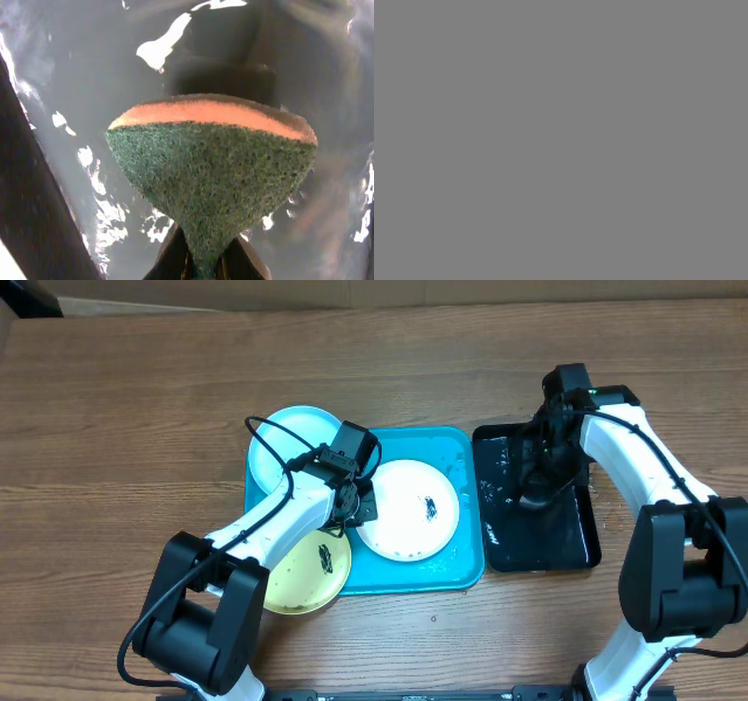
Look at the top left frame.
<question>Is the spot at pixel (35, 103) more remote from the camera than the green-and-orange scouring sponge at (213, 166)? (Y/N)</question>
<answer>Y</answer>
<question>Give me the depth of the spot at pixel (251, 144).</question>
<answer>about 6.3 cm</answer>
<question>Is the spot at pixel (149, 35) nearer than 5 cm to the camera or not? (Y/N)</question>
<answer>N</answer>
<question>The spot at pixel (195, 64) and the spot at pixel (69, 134): which one is nearer to the camera?</question>
<answer>the spot at pixel (195, 64)</answer>
<question>Pick the farther one: the spot at pixel (275, 240) or the spot at pixel (343, 77).</question>
<answer>the spot at pixel (275, 240)</answer>
